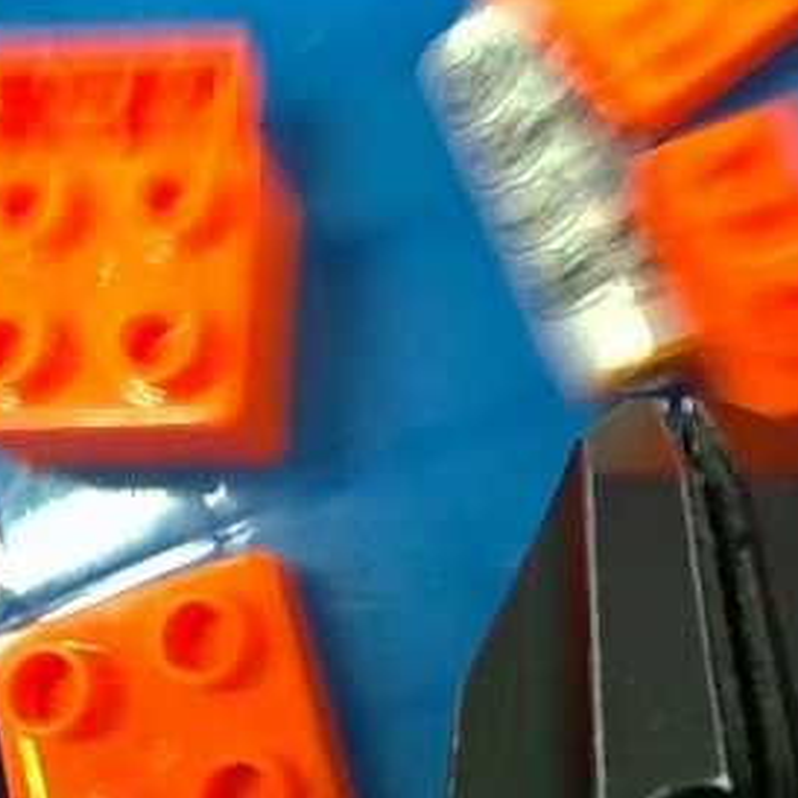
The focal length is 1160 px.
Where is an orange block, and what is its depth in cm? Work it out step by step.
Position in the image: (176, 781)
Edges: (13, 797), (323, 699)
Size in pixels = √((323 - 13)² + (797 - 699)²) = 325 px
True size ≈ 3.1 cm
Distance from the camera = focal length × true size / size in pixels = 1160 × 3.1 / 325 = 11.1 cm
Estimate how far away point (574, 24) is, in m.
0.137
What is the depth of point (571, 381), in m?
0.132
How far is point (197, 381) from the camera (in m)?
0.121
